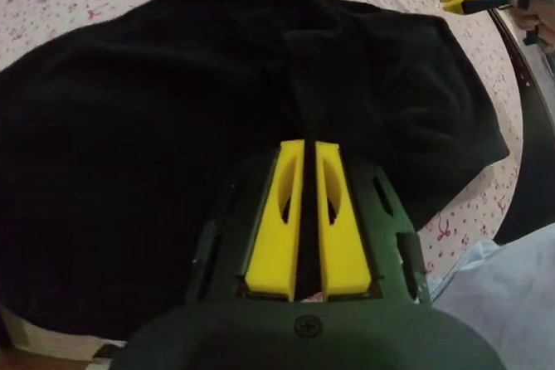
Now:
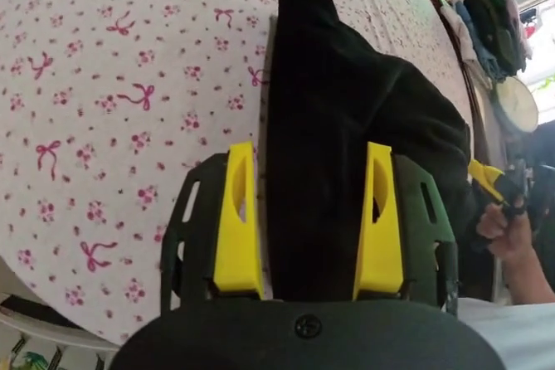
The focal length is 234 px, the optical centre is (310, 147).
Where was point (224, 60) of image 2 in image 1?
hidden
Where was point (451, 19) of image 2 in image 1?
out of view
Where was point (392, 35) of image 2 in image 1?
out of view
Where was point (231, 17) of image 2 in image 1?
hidden
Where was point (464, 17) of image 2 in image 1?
out of view
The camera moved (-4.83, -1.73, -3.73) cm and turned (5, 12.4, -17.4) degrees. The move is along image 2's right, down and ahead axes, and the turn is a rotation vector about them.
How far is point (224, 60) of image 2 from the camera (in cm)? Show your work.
Match in image 1: hidden, so can't triangulate
Depth by eye: about 25.8 cm
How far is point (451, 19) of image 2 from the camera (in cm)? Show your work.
Match in image 1: out of view, so can't triangulate
Depth by eye: about 87.2 cm
